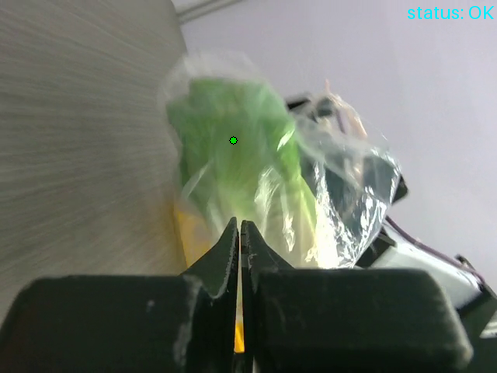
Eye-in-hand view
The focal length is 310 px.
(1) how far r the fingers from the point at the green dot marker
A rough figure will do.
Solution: about 75 mm
